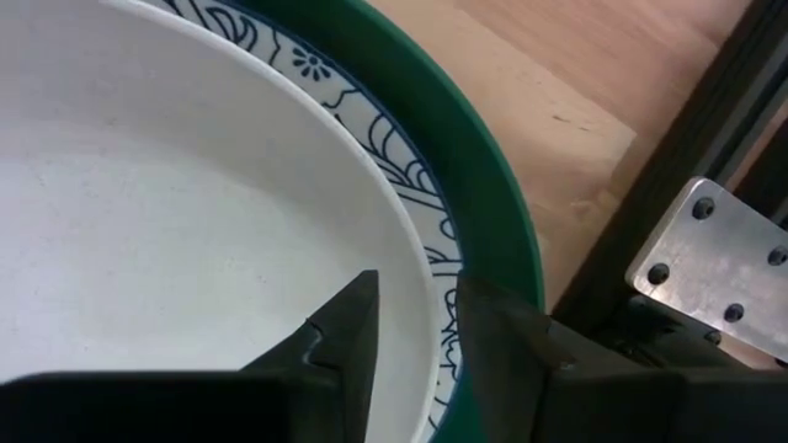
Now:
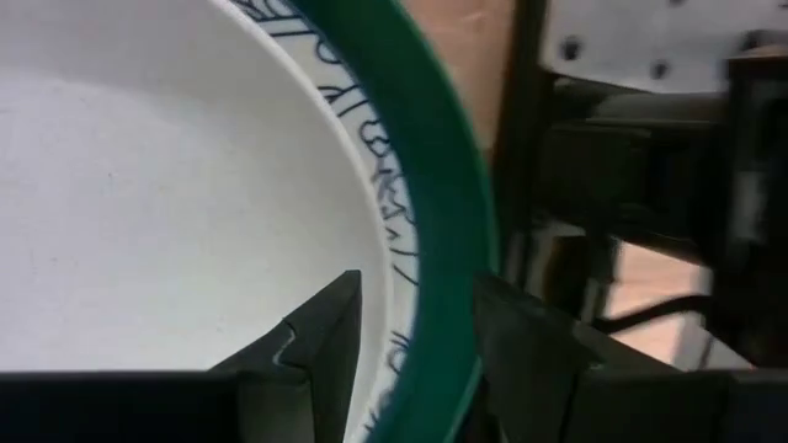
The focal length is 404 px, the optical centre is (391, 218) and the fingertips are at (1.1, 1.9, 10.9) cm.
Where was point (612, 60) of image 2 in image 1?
[691, 294]
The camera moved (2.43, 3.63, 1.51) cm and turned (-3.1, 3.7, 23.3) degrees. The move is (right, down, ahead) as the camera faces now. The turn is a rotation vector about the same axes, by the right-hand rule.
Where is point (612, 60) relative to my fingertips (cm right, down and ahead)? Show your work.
Match in image 1: (691, 294)
Lens distortion: small
With the camera's turn undone = (691, 294) rotated by (3.1, -3.7, -23.3) degrees = (654, 156)
Parallax in y = 156 - 60 = 96 px
Pixels from centre = 156 - 218 = -62 px
Depth = (focal length * move down - pixels from centre * move ahead) / parallax = (404 * 3.63 - (-62) * 1.51) / 96 = (1466.52 - (-93.62)) / 96 = 1560.14 / 96 = 16.3 cm
Right of the camera: about 9.1 cm
Down from the camera: about -6.4 cm
From the fingertips = (right, down, depth) - fingertips = (9.1, -6.4, 16.3) - (1.1, 1.9, 10.9) = (8.0, -8.3, 5.4) cm
If I closed now, would that point be between the fingertips? no
